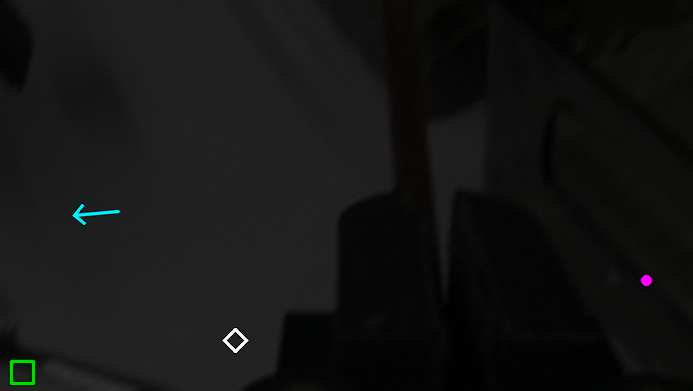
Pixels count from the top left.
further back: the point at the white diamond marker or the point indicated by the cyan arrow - The point indicated by the cyan arrow.
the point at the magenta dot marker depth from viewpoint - 21.2 cm.
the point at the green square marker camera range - 24.9 cm.
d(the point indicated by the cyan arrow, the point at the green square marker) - 6.0 cm.
